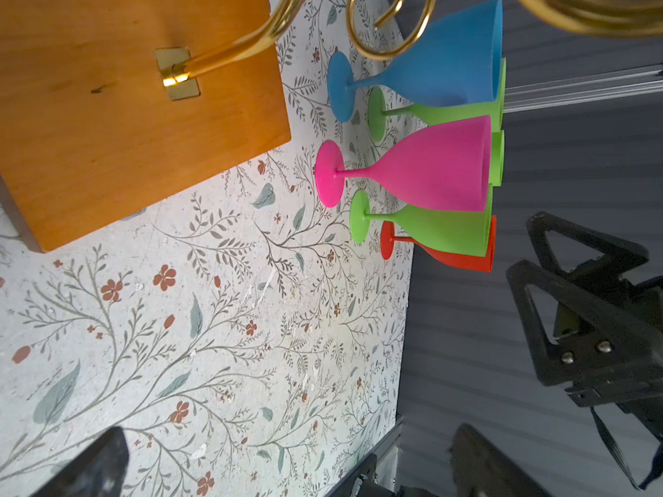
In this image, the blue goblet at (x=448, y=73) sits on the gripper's right.
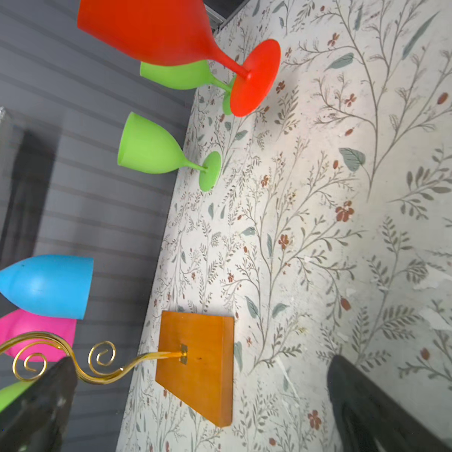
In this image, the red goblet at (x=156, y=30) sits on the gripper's left.
